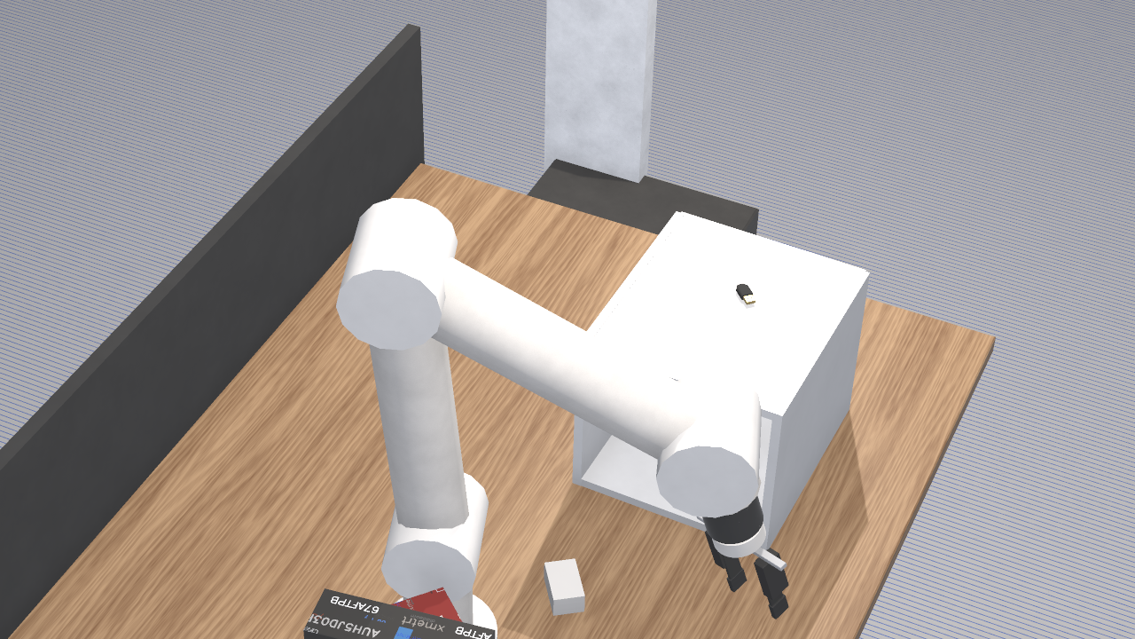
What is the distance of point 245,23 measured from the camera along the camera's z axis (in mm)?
5144

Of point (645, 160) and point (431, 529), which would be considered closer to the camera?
point (431, 529)

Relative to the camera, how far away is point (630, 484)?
8.747 feet

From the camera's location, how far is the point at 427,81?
4.974 meters

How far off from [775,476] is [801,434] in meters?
0.084

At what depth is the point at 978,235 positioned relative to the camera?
4574 millimetres

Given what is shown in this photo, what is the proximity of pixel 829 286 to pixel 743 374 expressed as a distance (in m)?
0.203

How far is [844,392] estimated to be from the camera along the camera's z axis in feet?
8.962

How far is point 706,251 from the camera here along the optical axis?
2.666 metres

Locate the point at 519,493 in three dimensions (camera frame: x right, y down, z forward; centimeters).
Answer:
(-6.2, 22.2, 266.6)

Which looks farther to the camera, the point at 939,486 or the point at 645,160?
the point at 939,486

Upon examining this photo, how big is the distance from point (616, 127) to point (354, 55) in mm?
1568

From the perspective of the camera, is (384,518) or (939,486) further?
(939,486)

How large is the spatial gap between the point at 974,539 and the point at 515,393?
1399mm

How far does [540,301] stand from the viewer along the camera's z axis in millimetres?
2950

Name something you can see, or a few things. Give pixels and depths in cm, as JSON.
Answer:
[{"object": "plug", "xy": [745, 294], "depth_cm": 259.2}]

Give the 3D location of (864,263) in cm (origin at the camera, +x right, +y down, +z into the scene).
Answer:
(63.7, -12.1, 449.4)

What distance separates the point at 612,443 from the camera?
272.1 centimetres
